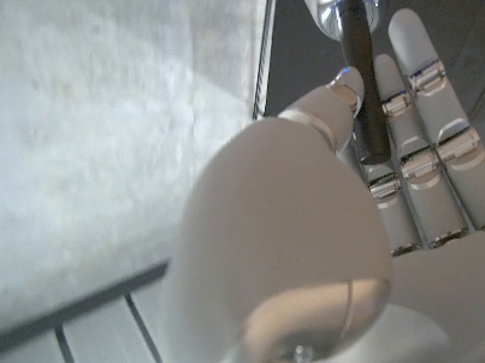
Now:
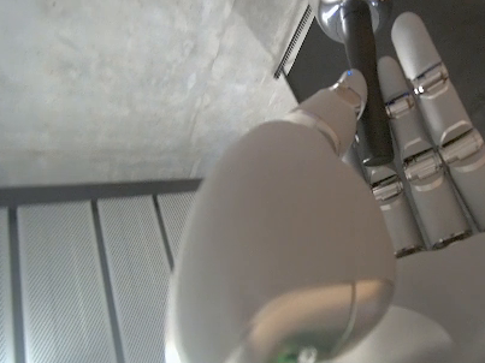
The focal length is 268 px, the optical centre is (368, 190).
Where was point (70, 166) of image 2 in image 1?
[96, 274]
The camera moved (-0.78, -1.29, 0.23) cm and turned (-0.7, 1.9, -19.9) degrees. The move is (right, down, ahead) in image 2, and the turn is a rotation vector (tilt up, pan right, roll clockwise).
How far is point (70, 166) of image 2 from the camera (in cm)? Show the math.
Same point in image 1: (96, 274)
Lens distortion: small, but non-square pixels can throw off triangulation
Depth ~ 103.5 cm
